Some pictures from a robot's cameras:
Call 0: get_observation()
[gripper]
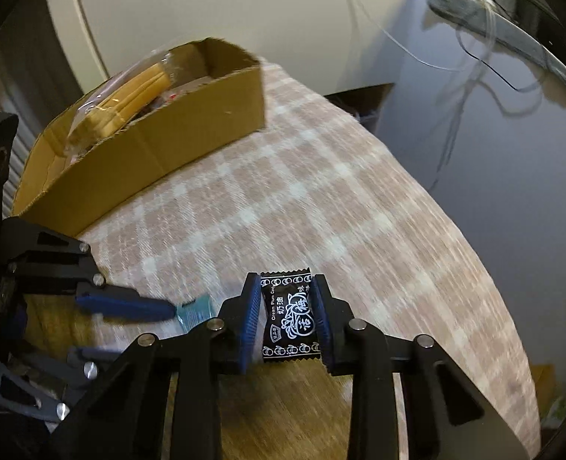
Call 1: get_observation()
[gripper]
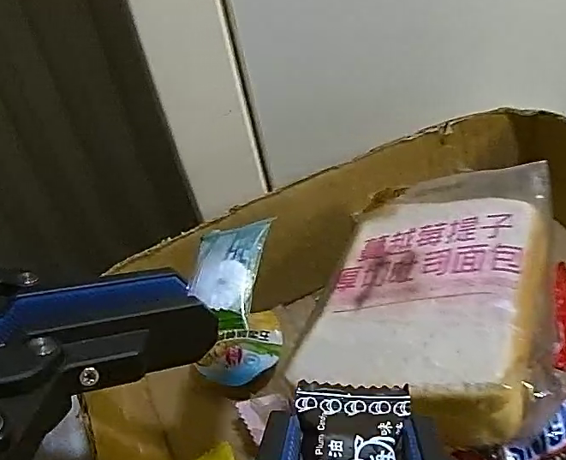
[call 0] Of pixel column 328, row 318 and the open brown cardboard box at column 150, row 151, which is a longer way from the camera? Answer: The open brown cardboard box at column 150, row 151
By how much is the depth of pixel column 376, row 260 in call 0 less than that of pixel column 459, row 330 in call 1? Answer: 25 mm
